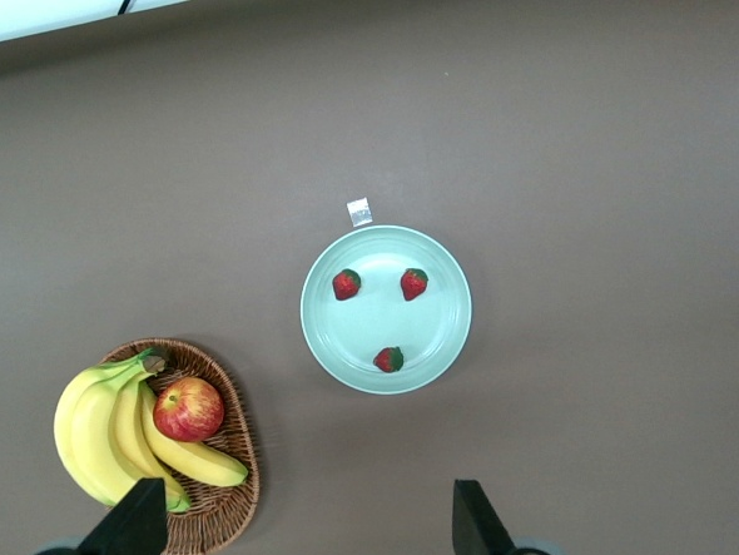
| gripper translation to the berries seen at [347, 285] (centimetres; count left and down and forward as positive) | [-1.6, -5.1, 40.7] |
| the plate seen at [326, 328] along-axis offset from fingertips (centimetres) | 42.3 |
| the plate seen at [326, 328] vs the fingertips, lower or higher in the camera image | higher |
